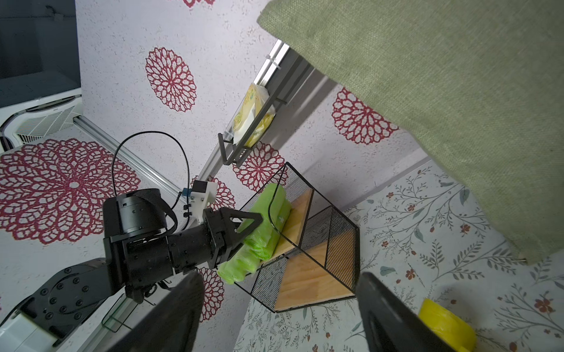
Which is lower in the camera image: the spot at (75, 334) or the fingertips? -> the spot at (75, 334)
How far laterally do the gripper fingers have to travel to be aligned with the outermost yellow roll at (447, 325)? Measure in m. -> 0.192 m right
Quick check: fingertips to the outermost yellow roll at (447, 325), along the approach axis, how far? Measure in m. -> around 0.068 m
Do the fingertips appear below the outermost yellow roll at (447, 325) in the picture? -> no
